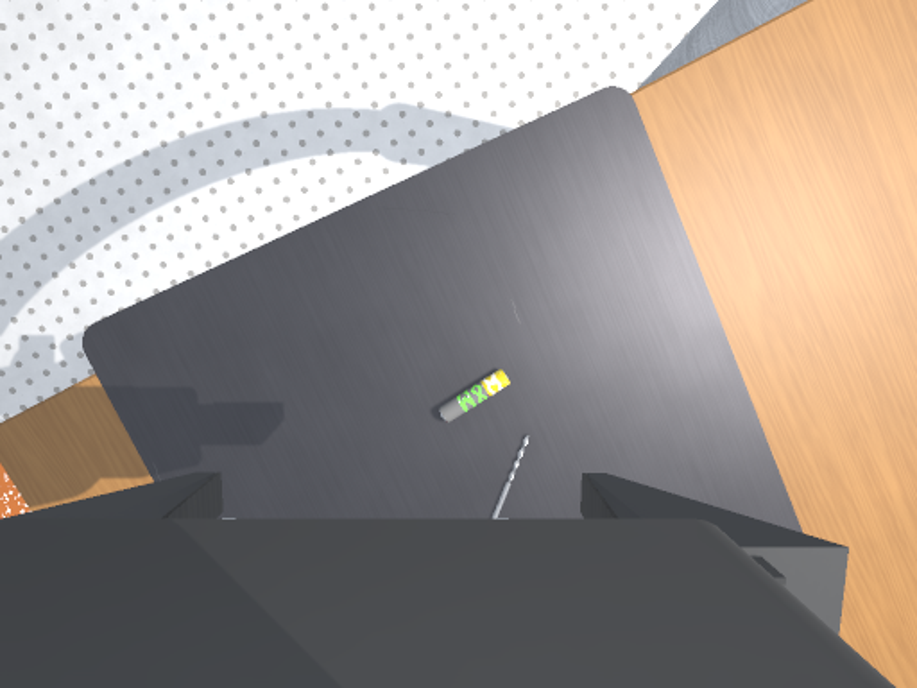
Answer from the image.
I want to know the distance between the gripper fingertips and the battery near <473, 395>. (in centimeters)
17.4
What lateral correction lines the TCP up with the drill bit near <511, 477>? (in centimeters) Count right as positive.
4.9
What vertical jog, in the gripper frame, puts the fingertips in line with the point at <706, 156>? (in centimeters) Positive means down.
-12.1
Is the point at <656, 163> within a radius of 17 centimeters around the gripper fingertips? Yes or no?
no
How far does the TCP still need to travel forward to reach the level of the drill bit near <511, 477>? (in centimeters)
17.8
